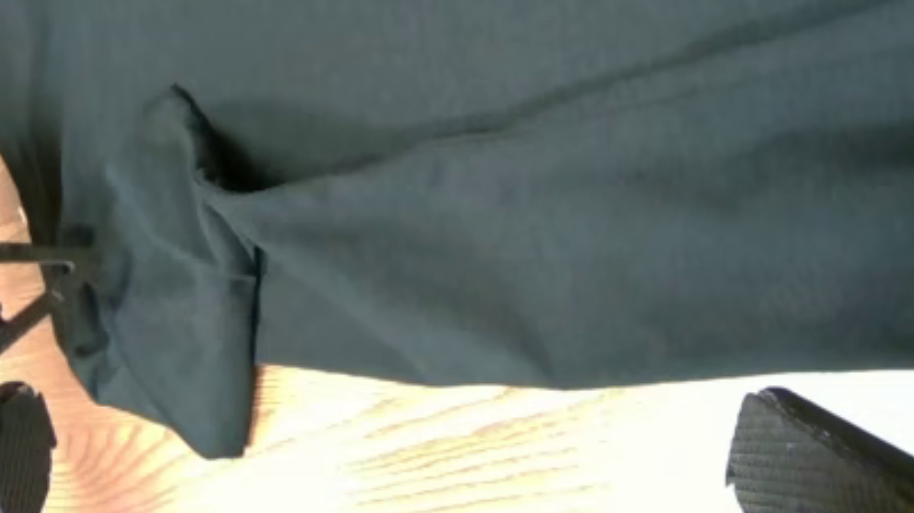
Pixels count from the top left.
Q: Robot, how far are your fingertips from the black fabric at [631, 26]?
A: 189 millimeters
